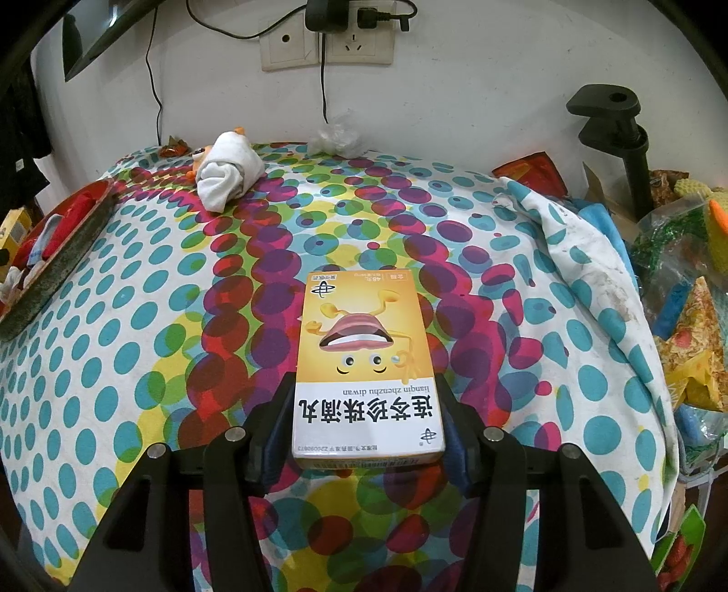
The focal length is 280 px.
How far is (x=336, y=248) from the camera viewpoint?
18.5 cm

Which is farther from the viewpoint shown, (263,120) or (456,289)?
(263,120)

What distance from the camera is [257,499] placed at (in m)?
0.090

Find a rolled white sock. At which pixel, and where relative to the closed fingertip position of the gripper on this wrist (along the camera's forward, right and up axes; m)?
(230, 175), offset (0.068, -0.112, 0.149)

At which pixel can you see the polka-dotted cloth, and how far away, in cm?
(181,318), 14.7 cm

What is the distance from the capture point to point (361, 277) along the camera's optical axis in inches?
4.95

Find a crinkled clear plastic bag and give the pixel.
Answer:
[339, 134]

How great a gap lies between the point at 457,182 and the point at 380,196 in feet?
0.299

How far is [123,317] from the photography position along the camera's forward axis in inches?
5.79

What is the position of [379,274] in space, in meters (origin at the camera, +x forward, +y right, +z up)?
(0.127, 0.007, 0.016)

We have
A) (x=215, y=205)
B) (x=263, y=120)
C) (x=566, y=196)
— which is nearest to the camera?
(x=215, y=205)

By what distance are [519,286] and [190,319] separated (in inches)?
7.90

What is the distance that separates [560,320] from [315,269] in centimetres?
16.0

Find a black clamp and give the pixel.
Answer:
(611, 136)

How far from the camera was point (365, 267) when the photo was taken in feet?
0.568

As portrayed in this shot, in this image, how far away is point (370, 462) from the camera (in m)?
0.082

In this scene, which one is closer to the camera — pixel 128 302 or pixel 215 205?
pixel 128 302

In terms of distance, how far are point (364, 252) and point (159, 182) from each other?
0.338 meters

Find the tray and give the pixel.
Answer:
(69, 253)

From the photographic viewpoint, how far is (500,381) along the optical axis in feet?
0.407

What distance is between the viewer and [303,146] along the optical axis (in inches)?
12.21

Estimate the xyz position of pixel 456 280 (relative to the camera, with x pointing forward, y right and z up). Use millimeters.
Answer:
(166, 57, 18)
